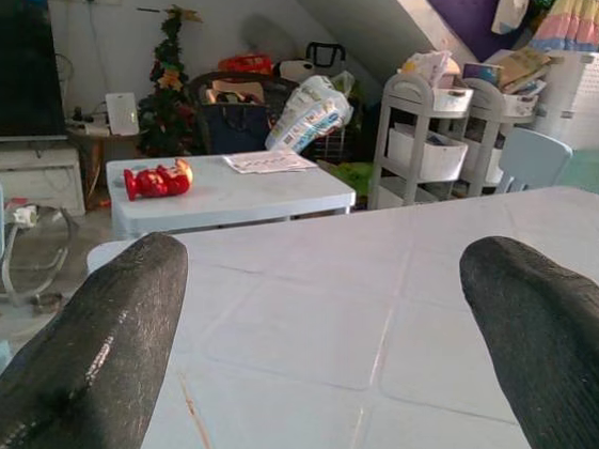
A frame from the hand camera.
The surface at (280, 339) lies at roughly 30 centimeters from the camera.
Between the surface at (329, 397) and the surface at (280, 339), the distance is 6 centimeters.
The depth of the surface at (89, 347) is 6 centimeters.
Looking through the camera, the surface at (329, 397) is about 25 centimeters away.
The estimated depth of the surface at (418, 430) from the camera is 23 centimeters.
